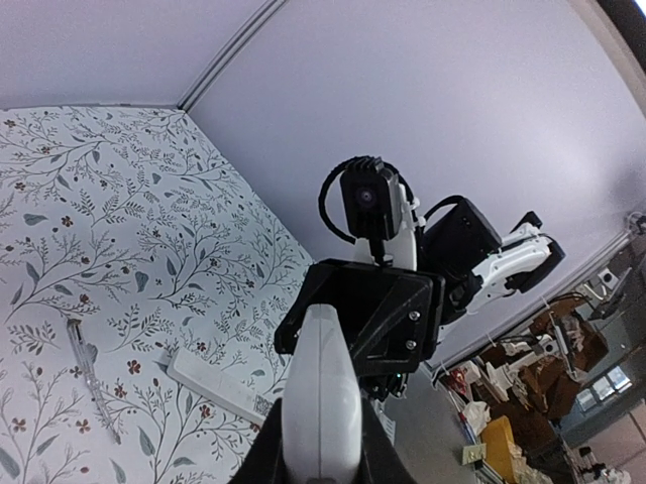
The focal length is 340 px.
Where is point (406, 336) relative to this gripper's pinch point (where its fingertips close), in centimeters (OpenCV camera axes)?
(5.6, 1.3, 12.3)

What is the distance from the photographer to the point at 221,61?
0.770 meters

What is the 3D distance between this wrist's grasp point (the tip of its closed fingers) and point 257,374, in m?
0.394

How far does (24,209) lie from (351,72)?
697mm

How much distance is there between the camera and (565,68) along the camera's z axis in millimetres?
604

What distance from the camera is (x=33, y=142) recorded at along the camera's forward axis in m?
0.361

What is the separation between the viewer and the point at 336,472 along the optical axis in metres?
0.058

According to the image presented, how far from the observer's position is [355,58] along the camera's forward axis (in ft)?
2.371

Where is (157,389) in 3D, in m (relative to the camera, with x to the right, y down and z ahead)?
(-0.176, 0.165, 0.321)

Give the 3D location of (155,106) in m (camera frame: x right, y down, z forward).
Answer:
(-0.385, -0.308, 0.705)

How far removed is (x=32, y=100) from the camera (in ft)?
1.285

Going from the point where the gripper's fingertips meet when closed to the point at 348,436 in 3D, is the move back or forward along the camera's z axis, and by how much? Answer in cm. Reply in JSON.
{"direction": "back", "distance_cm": 3.1}

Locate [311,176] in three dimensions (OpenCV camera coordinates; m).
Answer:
(-0.022, -0.147, 0.824)

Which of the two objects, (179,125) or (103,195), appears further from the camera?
(179,125)

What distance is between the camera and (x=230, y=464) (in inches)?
12.62

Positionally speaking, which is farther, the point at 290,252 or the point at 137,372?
the point at 290,252

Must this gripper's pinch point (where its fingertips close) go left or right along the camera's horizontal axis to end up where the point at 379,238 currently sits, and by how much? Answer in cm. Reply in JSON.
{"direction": "right", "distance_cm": 4.1}

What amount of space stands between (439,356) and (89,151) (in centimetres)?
95.8

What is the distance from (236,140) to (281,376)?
23.62 inches

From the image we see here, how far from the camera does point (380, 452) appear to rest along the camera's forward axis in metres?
0.065

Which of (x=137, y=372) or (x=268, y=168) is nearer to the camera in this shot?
(x=137, y=372)

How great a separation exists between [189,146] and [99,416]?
1.948 feet

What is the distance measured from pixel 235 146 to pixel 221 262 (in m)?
0.407

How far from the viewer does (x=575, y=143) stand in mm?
650

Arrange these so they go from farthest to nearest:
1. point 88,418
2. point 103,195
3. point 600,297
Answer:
point 600,297
point 103,195
point 88,418

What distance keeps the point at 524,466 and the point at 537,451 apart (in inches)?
104.21

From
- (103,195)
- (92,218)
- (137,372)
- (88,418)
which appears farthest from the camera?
(103,195)
